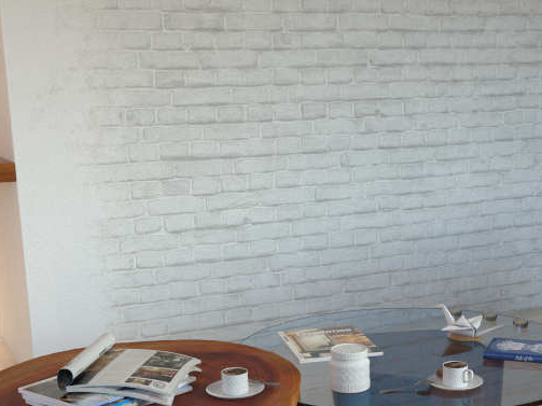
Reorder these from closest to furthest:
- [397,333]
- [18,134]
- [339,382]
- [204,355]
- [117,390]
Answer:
1. [117,390]
2. [339,382]
3. [204,355]
4. [397,333]
5. [18,134]

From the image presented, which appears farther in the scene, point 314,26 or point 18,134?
point 314,26

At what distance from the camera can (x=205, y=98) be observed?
398 cm

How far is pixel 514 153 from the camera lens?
4.66m

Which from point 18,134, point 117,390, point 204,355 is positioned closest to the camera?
point 117,390

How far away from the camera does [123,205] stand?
3884 mm

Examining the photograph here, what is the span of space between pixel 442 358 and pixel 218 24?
1.89m

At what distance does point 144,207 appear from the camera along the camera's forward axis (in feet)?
12.9

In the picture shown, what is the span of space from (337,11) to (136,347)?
79.0 inches

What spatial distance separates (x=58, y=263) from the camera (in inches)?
150

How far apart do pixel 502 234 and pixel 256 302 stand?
136 cm

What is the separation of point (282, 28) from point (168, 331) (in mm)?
1377

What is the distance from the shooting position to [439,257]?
4.54 m

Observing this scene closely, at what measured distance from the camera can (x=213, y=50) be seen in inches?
156

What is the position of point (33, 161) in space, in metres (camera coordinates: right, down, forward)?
(-0.91, -0.16, 3.73)

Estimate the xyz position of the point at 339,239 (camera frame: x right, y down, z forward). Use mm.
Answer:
(318, 170, 4309)

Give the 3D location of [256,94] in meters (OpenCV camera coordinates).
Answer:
(-0.06, -0.46, 4.07)

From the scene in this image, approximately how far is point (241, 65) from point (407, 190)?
1.00m

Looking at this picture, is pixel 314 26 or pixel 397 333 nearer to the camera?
pixel 397 333

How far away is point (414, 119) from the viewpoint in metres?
4.40

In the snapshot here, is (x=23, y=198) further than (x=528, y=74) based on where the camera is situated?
No

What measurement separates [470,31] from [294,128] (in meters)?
1.02

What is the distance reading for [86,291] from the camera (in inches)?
152
